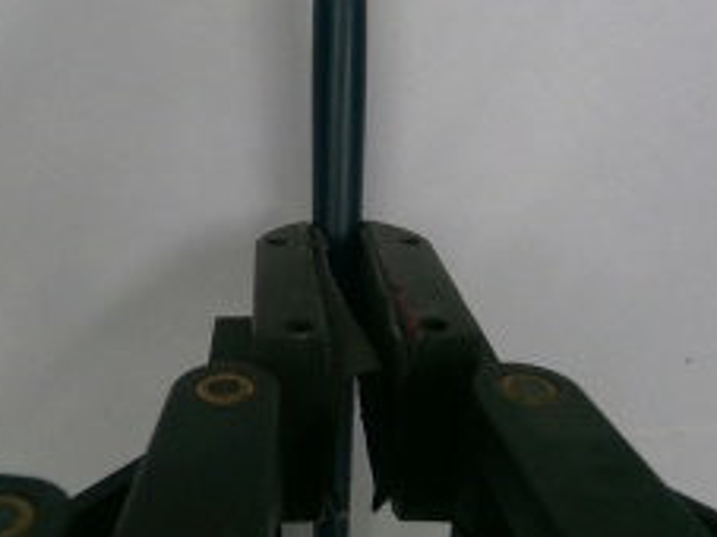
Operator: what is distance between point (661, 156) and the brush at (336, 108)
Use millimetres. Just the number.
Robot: 70
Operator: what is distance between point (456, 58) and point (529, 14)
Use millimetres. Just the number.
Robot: 15
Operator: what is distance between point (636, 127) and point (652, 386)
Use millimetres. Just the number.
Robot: 47
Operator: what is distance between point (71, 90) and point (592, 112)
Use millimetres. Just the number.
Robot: 90
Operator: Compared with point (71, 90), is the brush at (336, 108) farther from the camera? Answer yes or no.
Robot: no
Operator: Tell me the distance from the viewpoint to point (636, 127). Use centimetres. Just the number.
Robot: 12.7
